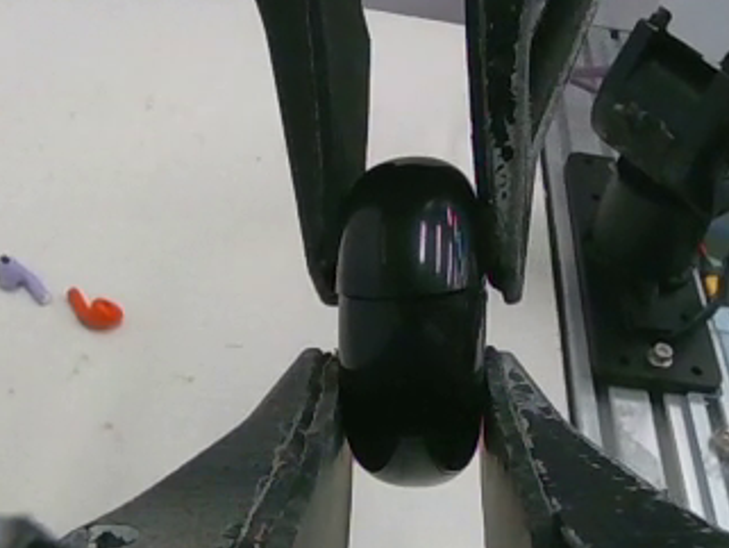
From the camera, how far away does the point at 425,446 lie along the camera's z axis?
121mm

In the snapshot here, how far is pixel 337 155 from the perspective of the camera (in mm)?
131

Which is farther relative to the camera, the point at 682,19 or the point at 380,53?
the point at 380,53

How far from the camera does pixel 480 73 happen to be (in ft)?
0.405

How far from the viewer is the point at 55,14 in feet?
2.129

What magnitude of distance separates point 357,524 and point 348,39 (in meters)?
0.278

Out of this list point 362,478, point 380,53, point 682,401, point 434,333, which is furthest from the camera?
point 380,53

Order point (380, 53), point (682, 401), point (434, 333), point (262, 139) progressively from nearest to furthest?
point (434, 333) < point (682, 401) < point (262, 139) < point (380, 53)

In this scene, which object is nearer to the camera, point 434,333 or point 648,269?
point 434,333

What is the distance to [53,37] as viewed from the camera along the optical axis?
62.6 centimetres

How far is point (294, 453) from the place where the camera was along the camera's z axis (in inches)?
3.88

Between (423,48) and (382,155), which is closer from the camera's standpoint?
(382,155)

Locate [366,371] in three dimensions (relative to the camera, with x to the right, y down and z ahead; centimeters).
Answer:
(0.0, 1.3, 12.0)

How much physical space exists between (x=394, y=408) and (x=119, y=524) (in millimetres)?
48

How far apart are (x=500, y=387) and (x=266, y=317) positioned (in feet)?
1.134

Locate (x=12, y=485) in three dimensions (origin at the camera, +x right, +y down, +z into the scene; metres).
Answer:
(-0.144, 0.087, 0.374)

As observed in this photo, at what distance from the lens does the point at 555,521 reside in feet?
0.255

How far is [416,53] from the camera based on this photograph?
676mm

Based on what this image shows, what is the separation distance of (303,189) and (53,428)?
0.304 m

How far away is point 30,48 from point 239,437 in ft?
1.892

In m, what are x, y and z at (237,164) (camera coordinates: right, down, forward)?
(-0.077, -0.067, 0.549)

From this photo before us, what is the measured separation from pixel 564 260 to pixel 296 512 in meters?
0.458

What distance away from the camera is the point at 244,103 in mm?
597
